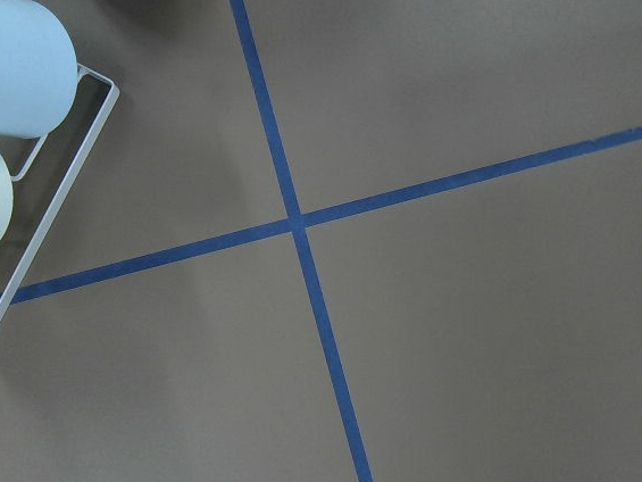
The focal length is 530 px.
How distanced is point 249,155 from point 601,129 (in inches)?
10.56

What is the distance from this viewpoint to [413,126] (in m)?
0.40

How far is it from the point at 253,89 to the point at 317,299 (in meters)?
0.16

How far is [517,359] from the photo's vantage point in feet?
1.29

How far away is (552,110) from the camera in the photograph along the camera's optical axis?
40.8cm

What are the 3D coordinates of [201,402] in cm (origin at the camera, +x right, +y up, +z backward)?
(-8.5, -11.5, -37.2)

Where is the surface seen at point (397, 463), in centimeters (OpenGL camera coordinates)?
(5.5, -16.1, -38.1)

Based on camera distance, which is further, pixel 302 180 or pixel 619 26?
pixel 619 26

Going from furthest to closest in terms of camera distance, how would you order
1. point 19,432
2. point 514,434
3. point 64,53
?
point 514,434, point 19,432, point 64,53

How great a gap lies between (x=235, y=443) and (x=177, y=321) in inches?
3.81

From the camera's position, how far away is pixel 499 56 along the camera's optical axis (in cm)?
40.8

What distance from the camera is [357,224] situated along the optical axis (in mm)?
390

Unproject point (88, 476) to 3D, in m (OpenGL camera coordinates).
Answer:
(-0.163, -0.165, -0.362)

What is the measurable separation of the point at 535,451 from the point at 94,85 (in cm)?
41.7

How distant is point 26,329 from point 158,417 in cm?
11.2

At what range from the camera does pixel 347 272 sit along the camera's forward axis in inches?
15.24

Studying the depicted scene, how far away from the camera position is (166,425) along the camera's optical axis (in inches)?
14.52

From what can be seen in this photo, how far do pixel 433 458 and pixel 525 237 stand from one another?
0.18 metres

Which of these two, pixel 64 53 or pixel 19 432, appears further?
pixel 19 432

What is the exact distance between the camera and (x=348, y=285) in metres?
0.39

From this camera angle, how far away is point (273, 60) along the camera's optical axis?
39.3 centimetres

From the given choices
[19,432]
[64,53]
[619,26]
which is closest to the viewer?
[64,53]

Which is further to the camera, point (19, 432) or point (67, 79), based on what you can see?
point (19, 432)
